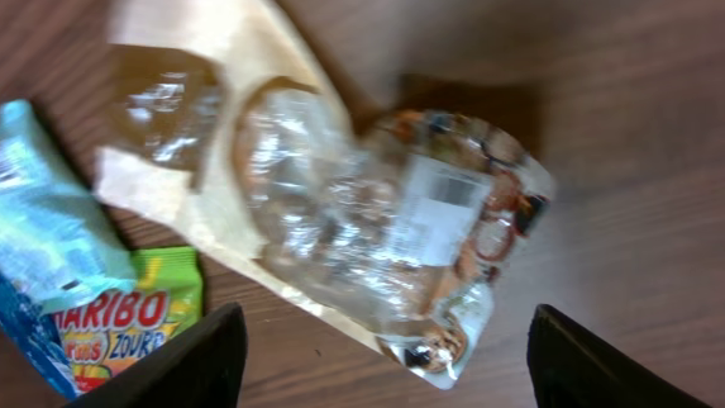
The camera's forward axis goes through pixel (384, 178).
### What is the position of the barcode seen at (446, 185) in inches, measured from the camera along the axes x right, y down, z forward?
(1.0, 0.1, 6.8)

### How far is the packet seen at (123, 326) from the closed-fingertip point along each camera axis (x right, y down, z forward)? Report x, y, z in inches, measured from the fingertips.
(-6.6, 2.3, 6.5)

